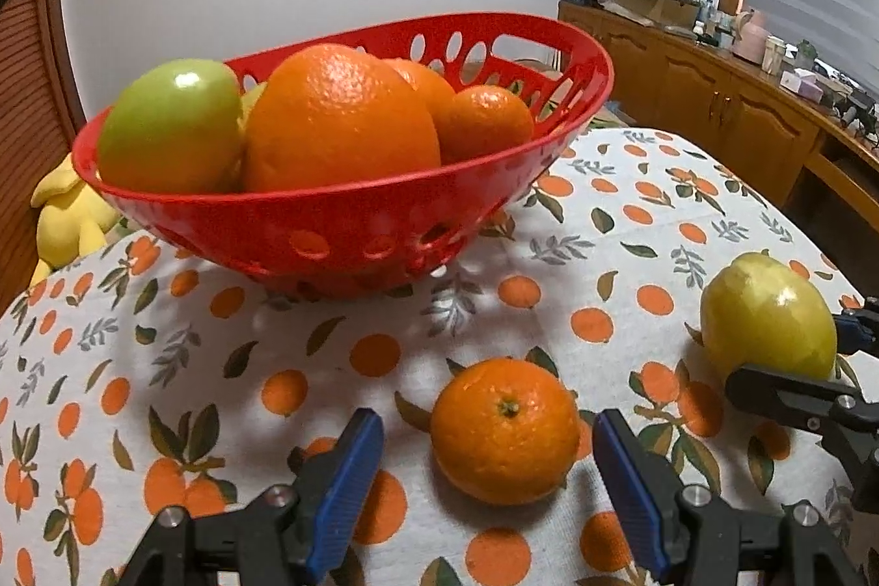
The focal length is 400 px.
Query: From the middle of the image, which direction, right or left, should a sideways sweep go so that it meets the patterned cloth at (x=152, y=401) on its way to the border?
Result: left
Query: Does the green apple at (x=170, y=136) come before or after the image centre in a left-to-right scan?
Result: before
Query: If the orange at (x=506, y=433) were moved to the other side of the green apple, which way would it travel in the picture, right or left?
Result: left
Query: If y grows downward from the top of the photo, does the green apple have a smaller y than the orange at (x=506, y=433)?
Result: yes
